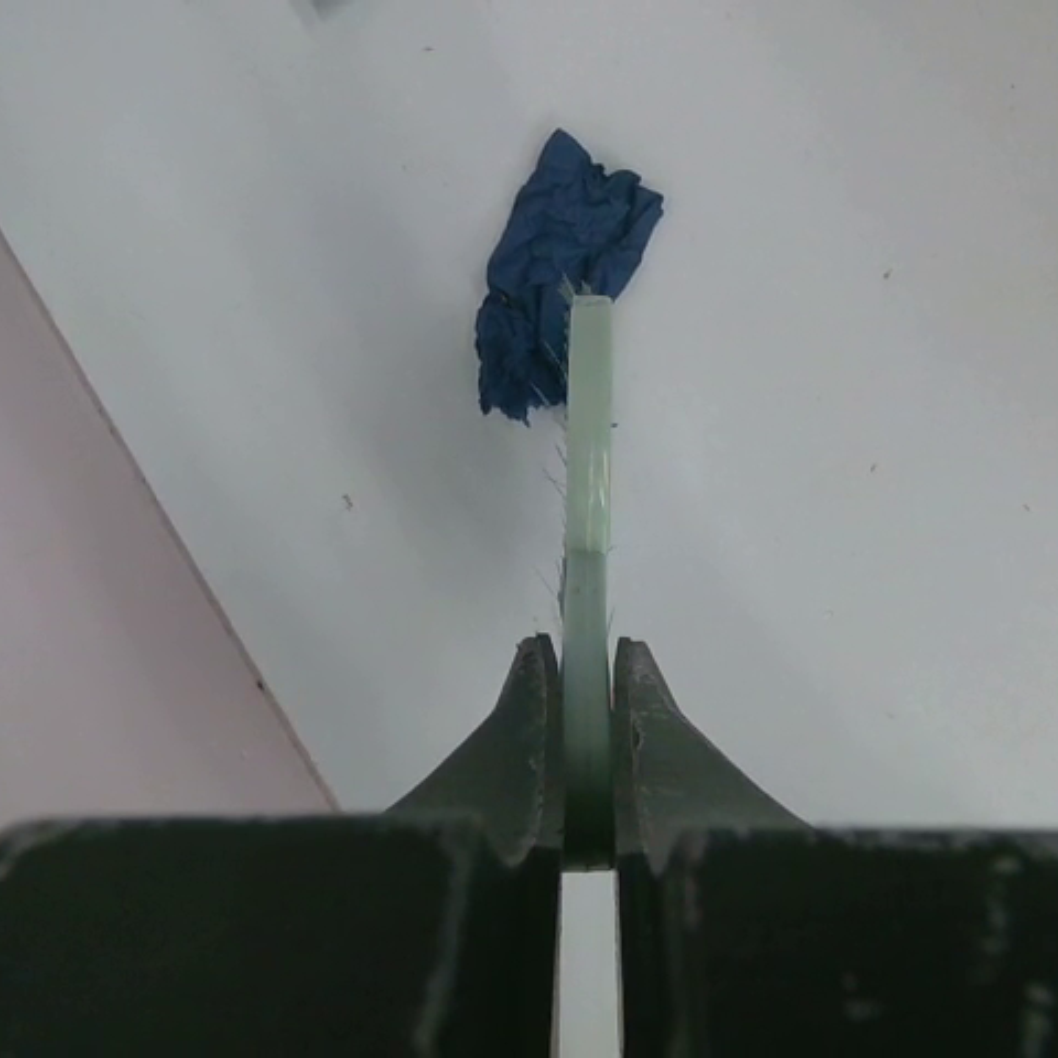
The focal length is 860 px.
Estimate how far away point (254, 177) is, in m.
0.401
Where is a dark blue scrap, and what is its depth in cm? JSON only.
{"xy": [580, 230], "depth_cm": 34.1}
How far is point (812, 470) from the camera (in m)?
0.341
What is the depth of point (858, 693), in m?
0.353
